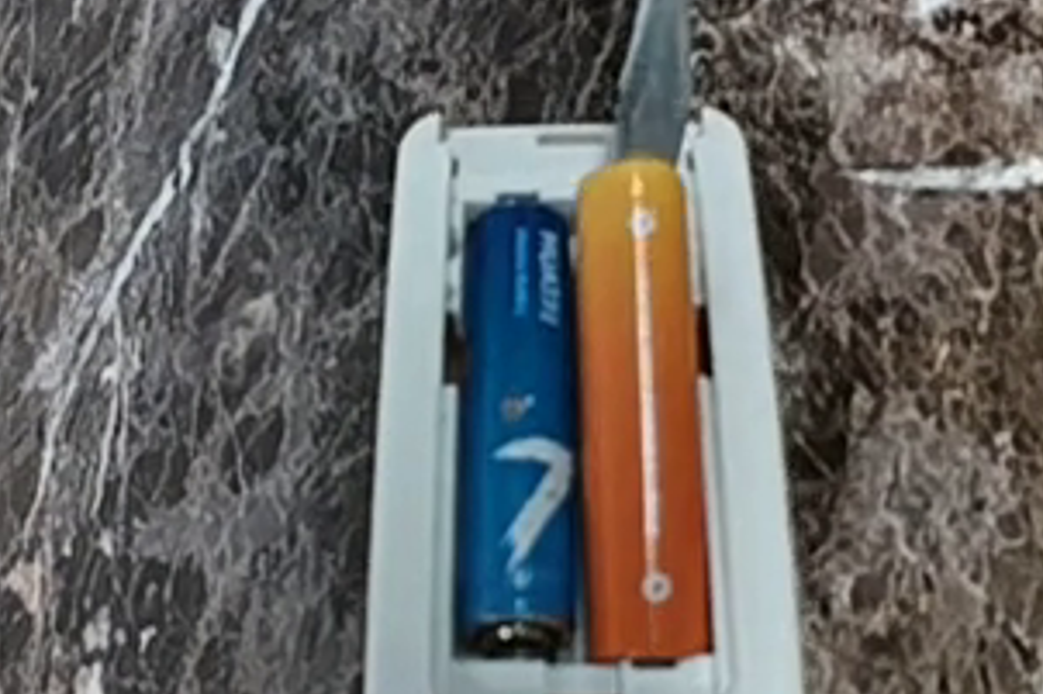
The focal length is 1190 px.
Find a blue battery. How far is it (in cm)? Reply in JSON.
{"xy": [516, 536], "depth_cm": 10.0}
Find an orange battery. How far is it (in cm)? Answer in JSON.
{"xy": [647, 571], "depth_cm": 9.7}
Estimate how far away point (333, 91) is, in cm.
25.0
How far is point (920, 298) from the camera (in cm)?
18.4
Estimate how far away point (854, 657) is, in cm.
17.5
